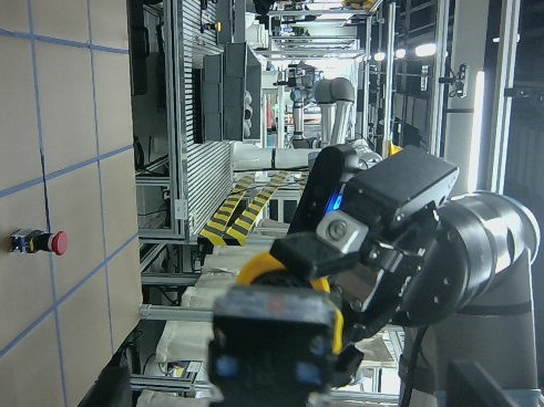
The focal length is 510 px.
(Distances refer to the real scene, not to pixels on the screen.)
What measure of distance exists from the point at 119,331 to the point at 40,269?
461 mm

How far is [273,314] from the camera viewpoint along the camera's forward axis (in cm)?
23.8

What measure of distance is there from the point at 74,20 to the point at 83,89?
0.135m

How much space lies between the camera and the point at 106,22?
114.0cm

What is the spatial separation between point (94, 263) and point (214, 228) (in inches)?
51.47

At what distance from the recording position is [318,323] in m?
0.237

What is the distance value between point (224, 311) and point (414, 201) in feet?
0.357

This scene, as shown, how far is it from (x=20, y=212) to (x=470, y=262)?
72.8 cm

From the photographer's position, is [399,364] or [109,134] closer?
[399,364]

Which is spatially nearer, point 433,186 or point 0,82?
point 433,186

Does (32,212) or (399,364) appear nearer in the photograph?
(399,364)

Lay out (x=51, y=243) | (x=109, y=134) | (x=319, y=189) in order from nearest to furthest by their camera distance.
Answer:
(x=319, y=189), (x=51, y=243), (x=109, y=134)

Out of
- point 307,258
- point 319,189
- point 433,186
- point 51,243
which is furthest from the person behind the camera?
point 51,243

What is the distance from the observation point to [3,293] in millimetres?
776

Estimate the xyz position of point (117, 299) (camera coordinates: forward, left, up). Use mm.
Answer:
(1279, 387, -241)

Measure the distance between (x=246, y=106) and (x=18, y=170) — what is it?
5.259 ft

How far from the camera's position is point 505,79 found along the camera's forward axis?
5.090 feet

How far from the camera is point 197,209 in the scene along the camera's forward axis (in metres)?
2.274

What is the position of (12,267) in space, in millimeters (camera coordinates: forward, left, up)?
(798, 411, -101)

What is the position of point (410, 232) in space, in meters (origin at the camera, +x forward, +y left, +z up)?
(0.277, -0.073, -0.015)

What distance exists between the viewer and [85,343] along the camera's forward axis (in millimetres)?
1095

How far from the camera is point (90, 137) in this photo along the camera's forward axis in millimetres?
1074

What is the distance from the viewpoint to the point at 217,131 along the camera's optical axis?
2.275 m
